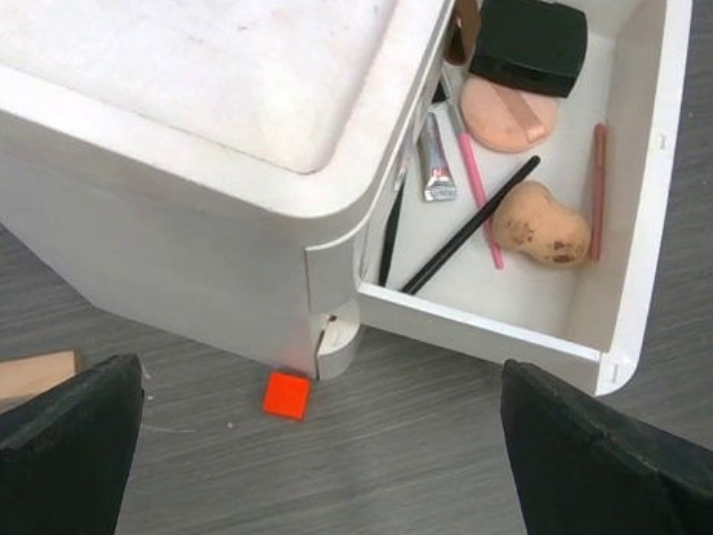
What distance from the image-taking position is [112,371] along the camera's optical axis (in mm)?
130

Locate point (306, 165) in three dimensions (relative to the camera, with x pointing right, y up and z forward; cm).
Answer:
(-1.7, 3.4, 22.0)

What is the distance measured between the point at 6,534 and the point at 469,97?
0.362 meters

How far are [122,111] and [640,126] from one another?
0.270 meters

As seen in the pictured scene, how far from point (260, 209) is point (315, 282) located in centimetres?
5.8

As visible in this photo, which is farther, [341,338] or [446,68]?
[446,68]

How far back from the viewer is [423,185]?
0.389m

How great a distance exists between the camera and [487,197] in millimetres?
390

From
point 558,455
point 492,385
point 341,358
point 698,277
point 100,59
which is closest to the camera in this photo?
point 558,455

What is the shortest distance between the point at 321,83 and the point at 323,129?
0.059ft

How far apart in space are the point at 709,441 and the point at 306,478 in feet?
0.854

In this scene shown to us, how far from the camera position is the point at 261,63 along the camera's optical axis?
23.3 cm

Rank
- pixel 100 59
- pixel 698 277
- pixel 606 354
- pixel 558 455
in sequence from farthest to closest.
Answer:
pixel 698 277 > pixel 606 354 > pixel 100 59 > pixel 558 455

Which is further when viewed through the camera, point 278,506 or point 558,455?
point 278,506

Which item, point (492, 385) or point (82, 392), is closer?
point (82, 392)

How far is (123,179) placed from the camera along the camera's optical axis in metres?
0.214

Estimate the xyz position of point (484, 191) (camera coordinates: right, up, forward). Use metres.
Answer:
(0.074, 0.044, 0.389)

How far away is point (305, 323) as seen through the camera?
0.309 meters

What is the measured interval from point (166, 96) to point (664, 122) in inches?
9.73

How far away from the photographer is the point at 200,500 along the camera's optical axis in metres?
0.405

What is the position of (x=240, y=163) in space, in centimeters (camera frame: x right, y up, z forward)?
(-3.5, 3.2, 20.3)

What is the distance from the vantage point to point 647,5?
39.2 cm

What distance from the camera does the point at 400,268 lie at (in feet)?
1.226
